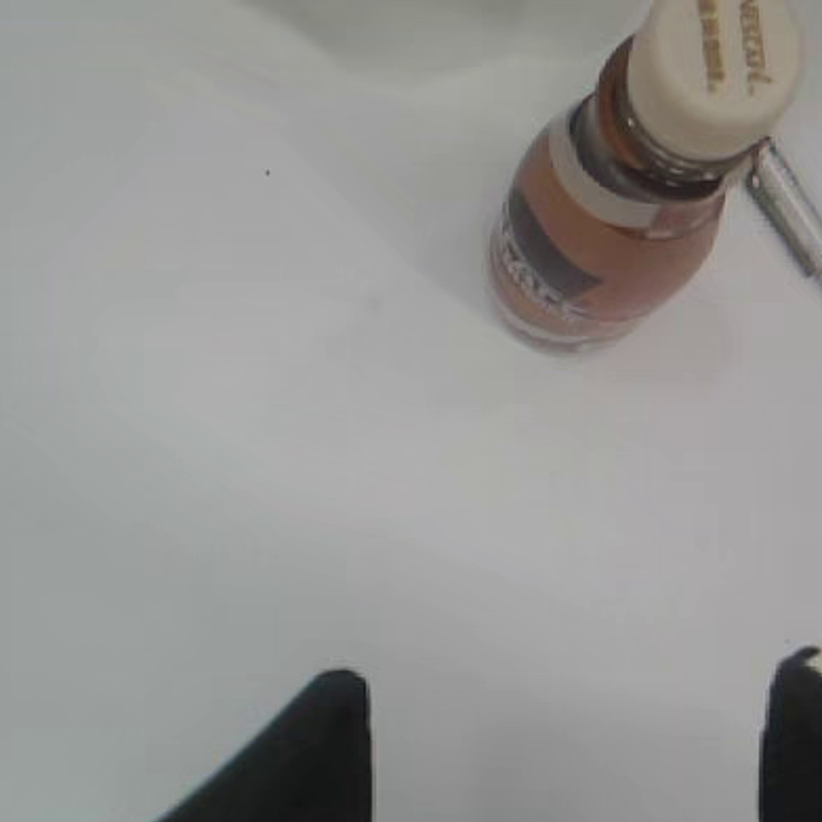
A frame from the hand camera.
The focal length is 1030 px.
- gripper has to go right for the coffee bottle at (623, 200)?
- Yes.
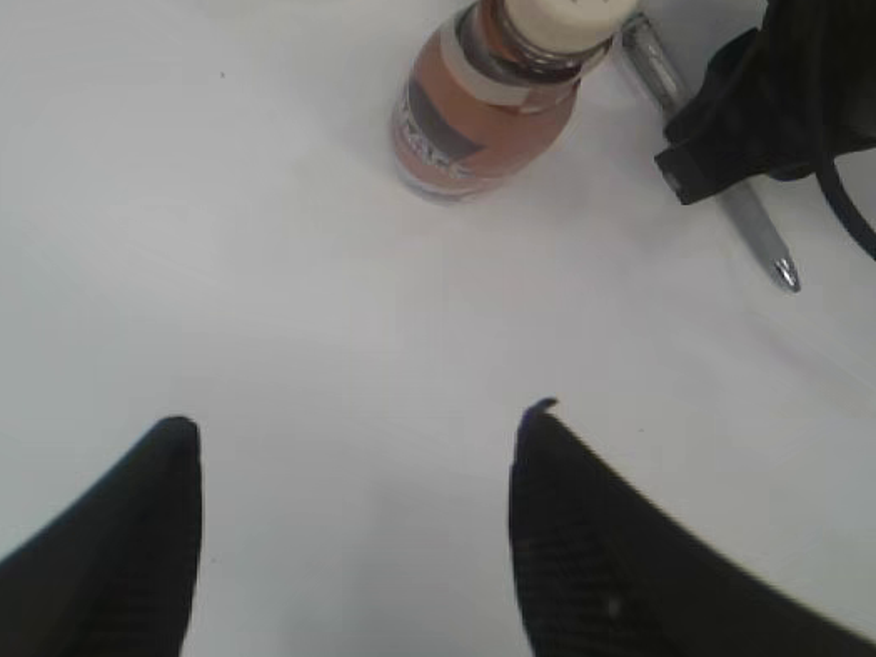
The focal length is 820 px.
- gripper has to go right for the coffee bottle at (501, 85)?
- Yes.
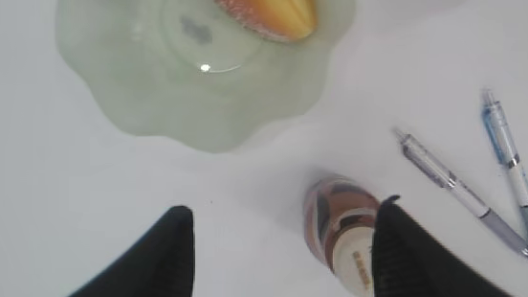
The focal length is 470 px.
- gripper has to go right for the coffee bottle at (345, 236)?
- Yes.
